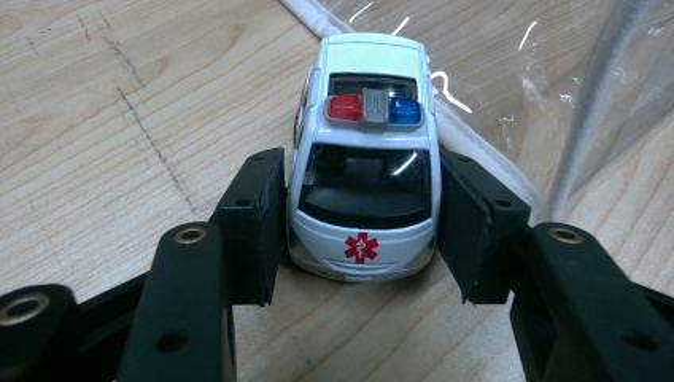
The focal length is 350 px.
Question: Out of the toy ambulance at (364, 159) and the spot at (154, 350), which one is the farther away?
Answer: the toy ambulance at (364, 159)

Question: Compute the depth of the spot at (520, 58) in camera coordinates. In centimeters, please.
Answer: Estimated at 14.2 centimeters.

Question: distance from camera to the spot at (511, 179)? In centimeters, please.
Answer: It's roughly 11.3 centimeters from the lens.

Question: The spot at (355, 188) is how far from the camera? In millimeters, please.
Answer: The camera is 86 millimeters from the spot at (355, 188).

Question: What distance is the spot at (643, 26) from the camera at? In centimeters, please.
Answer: Looks like 15.2 centimeters.

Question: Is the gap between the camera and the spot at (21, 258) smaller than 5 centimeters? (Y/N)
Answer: N

